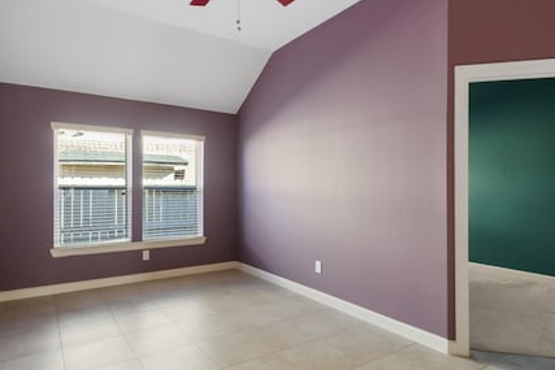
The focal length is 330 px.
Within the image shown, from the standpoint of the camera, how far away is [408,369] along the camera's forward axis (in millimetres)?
2447

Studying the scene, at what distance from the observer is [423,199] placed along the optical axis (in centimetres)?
282

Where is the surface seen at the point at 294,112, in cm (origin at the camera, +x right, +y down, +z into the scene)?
(18, -90, 410)

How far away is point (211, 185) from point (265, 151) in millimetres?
1043

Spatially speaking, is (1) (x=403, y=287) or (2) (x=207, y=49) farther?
(2) (x=207, y=49)

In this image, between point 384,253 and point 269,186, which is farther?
point 269,186

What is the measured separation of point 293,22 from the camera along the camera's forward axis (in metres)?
3.63

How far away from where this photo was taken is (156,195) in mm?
4537

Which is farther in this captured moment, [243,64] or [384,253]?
[243,64]

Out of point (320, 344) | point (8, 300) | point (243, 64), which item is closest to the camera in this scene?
point (320, 344)

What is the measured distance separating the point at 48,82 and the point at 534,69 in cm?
465

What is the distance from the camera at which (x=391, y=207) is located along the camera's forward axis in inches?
120

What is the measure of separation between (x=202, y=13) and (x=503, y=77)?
269 centimetres

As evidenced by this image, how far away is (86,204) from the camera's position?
4.01 meters

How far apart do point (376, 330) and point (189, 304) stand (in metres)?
1.90

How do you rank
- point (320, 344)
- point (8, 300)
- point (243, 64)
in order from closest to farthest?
point (320, 344) → point (8, 300) → point (243, 64)

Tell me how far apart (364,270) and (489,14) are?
2.31m

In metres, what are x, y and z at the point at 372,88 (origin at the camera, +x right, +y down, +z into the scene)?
(0.86, -0.90, 3.19)

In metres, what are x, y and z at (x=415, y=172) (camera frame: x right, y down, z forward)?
(1.12, -0.11, 2.88)

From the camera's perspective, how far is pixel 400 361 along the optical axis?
255cm

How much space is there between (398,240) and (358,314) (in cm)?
89

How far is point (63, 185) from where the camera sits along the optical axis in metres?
3.84

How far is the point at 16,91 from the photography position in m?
3.46
